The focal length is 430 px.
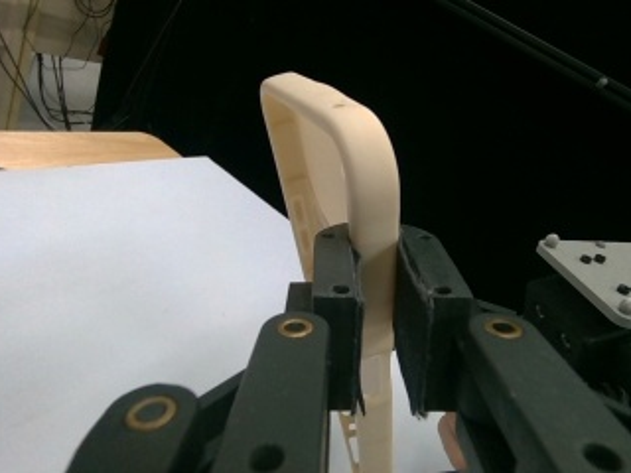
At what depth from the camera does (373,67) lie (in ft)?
3.82

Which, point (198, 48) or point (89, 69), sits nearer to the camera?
point (198, 48)

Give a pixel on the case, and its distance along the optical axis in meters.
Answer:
(373, 227), 0.100 meters

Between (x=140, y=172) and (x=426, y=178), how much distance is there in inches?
32.84

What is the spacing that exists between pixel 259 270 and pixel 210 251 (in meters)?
0.05

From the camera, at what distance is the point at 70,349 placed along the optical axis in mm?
262

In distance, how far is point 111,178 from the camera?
434 millimetres

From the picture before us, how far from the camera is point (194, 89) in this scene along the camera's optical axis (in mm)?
1440

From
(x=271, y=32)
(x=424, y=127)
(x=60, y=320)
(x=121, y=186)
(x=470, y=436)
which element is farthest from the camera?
(x=271, y=32)

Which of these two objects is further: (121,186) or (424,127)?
(424,127)

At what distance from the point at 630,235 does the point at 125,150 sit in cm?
101.8

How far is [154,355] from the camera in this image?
11.30 inches

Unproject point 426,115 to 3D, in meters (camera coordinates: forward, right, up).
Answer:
(1.107, 0.291, 0.317)

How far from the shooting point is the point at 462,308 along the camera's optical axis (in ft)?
0.25

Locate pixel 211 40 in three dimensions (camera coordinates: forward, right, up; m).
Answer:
(1.369, -0.329, 0.626)

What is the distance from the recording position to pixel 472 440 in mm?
70

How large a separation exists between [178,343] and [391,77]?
1021mm

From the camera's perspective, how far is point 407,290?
0.09m
